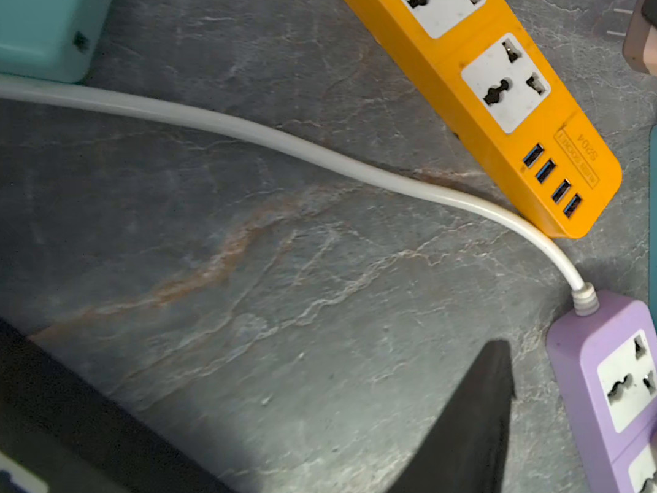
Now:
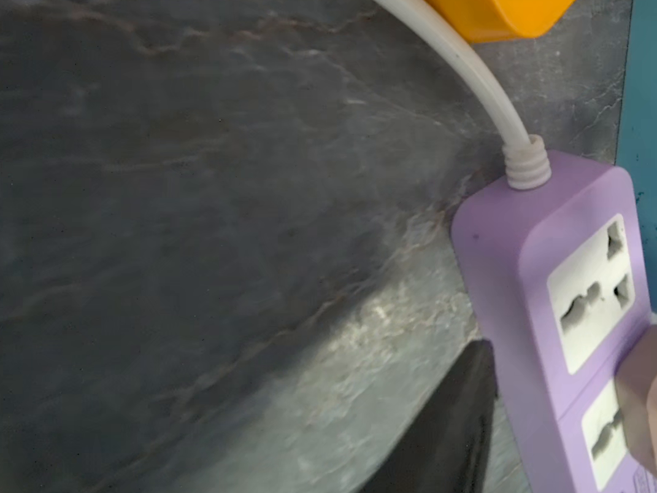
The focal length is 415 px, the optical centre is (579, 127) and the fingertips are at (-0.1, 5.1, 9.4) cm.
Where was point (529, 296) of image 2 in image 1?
[587, 379]
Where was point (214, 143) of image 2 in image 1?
[449, 300]
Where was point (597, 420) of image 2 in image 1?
[641, 473]
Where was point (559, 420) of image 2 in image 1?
[612, 464]
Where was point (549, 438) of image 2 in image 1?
[609, 482]
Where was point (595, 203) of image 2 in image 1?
[625, 322]
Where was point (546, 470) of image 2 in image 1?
out of view
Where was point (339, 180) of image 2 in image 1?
[493, 315]
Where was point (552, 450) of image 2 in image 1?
[609, 485]
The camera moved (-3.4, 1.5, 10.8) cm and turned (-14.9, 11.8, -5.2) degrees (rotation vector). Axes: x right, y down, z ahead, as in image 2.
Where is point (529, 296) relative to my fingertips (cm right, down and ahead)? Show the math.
Match in image 1: (587, 379)
Lens distortion: small, but non-square pixels can throw off triangulation
Estimated depth ~ 10.5 cm
Right of the camera ~ -1.3 cm
Down from the camera ~ 4.0 cm
Offset = (right, down, depth) - fingertips = (-1.3, 4.0, 10.5) - (-0.1, 5.1, 9.4) = (-1.2, -1.1, 1.1) cm
Between the fingers? maybe
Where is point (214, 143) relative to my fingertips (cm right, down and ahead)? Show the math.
Match in image 1: (449, 300)
Lens distortion: small
With the camera's turn undone = (449, 300) rotated by (14.9, -11.8, 5.2) degrees = (349, 177)
Disparity in x = 349 - 214 = 135 px
Pixels from centre = 349 - 579 = -230 px
Depth = (focal length * move right - pixels from centre * move ahead) / disparity = (415 * (-3.4) - (-230) * 10.8) / 135 = (-1411 - (-2484)) / 135 = 1073 / 135 = 7.9 cm
Right of the camera = (x - centre x) * depth / focal length = (214 - 579) * 7.9 / 415 = -6.9 cm
Down from the camera = (y - centre y) * depth / focal length = (143 - 127) * 7.9 / 415 = 0.3 cm
Offset = (right, down, depth) - fingertips = (-6.9, 0.3, 7.9) - (-0.1, 5.1, 9.4) = (-6.8, -4.8, -1.5) cm
Between the fingers? no
